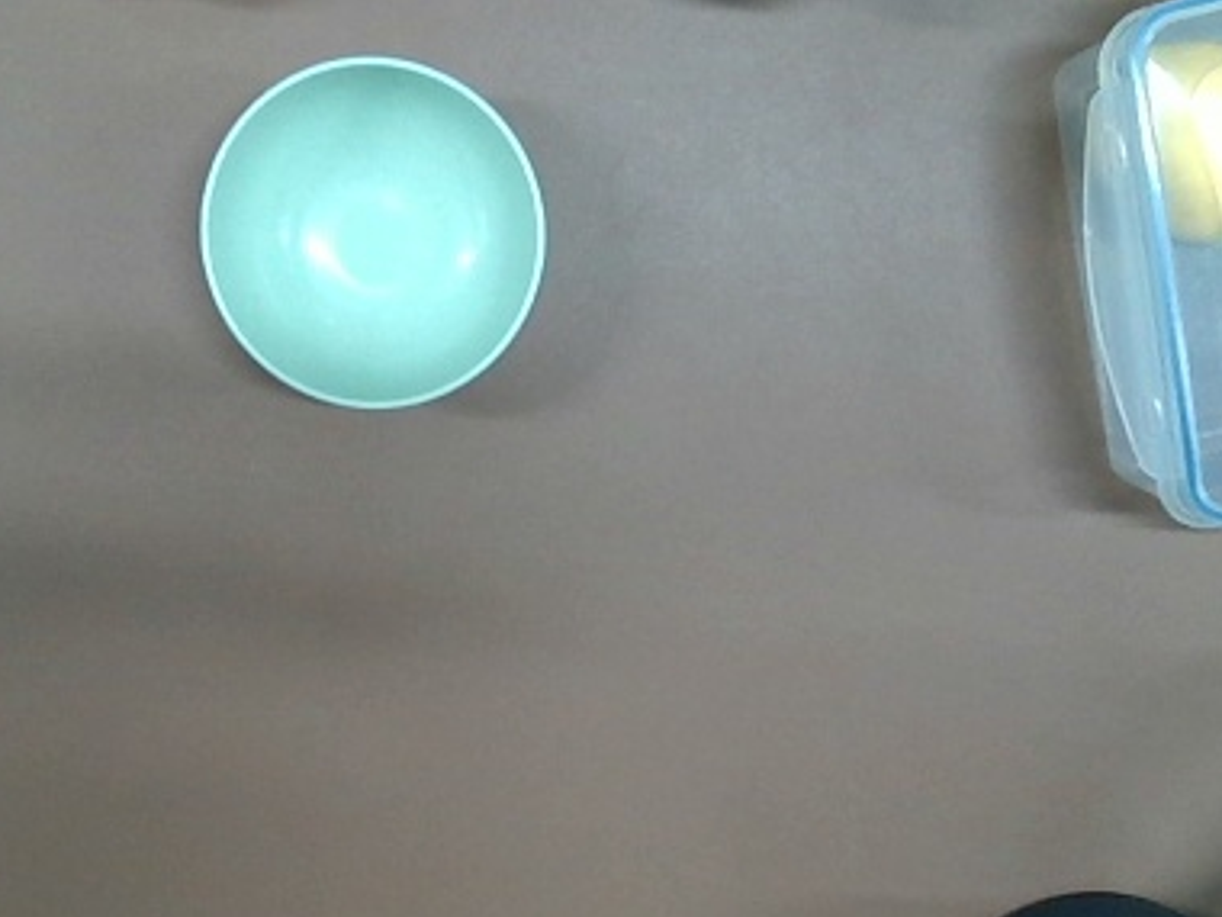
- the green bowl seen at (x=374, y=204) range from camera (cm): 52.0
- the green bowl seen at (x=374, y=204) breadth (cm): 13.6
